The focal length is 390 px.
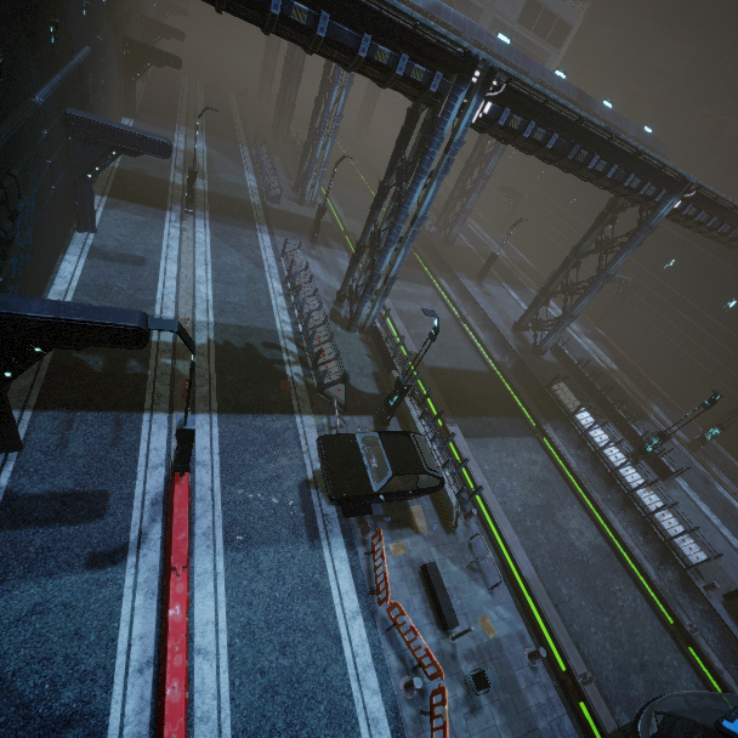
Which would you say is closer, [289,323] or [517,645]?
[517,645]

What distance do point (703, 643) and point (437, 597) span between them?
39.3 feet

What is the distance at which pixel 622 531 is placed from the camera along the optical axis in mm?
17671

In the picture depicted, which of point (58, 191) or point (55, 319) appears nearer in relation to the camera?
point (55, 319)

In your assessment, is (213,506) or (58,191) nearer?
(213,506)

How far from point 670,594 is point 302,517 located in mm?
15827

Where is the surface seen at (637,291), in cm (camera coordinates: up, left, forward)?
(655, -2290, 3328)

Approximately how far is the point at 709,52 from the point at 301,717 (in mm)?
66725

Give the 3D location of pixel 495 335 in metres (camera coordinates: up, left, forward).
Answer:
(2.34, -8.93, 27.43)

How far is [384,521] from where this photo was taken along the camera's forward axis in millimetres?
12976

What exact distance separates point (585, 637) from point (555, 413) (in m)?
11.8

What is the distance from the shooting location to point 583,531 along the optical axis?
17.8 metres

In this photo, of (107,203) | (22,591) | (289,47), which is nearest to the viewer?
(22,591)

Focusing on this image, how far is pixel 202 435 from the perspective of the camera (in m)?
12.7

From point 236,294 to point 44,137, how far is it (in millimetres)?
8375

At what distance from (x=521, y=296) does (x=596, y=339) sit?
24.2 feet

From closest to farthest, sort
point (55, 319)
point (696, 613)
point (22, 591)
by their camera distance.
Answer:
point (55, 319) → point (22, 591) → point (696, 613)

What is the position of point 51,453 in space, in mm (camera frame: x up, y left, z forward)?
(-2320, 8716, 10600)

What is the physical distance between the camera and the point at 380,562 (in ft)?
39.0

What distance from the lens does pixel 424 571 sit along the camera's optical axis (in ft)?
39.4

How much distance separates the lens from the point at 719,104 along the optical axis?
41.5 meters

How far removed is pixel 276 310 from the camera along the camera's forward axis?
1921 cm

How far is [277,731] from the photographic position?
8275 millimetres
